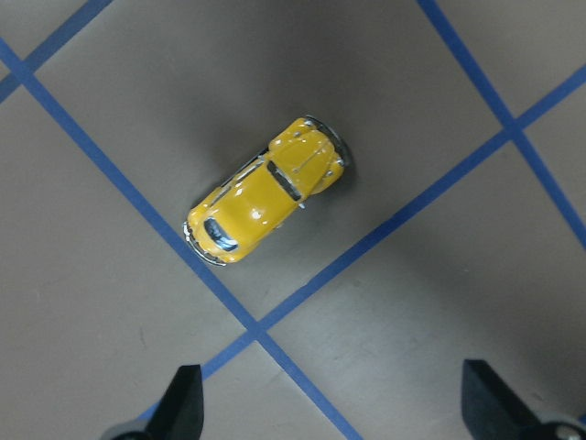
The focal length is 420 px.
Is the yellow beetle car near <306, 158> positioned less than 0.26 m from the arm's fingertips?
Yes.
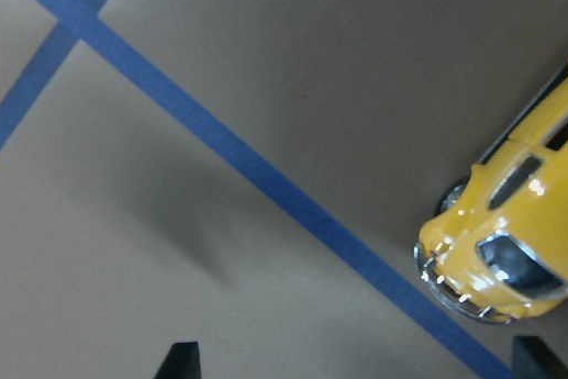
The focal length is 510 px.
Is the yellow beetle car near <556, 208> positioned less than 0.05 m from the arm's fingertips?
No.
